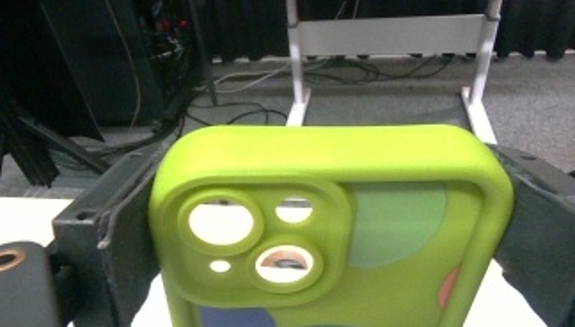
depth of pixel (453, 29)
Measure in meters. Approximately 1.479m.
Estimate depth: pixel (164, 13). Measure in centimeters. That's 183.0cm.
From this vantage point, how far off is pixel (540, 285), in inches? 3.0in.
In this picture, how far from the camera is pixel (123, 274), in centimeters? Depth: 7.0cm.
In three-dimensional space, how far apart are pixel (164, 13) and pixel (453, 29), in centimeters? 131.0cm or so.
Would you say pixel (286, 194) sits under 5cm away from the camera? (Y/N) N
